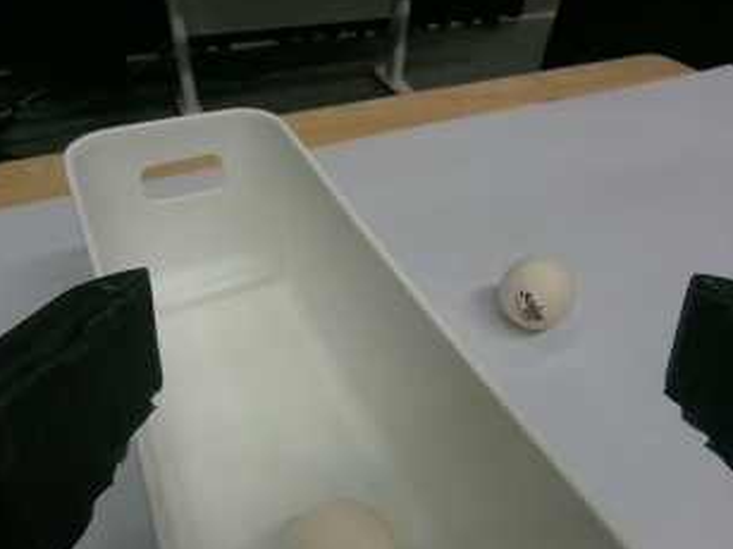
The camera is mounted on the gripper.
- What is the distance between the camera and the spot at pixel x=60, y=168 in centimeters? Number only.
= 40.6
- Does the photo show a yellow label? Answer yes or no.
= no
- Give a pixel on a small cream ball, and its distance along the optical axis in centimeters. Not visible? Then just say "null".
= x=342, y=531, 17.7 centimetres
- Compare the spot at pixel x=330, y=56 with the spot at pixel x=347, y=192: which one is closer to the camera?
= spot at pixel x=347, y=192
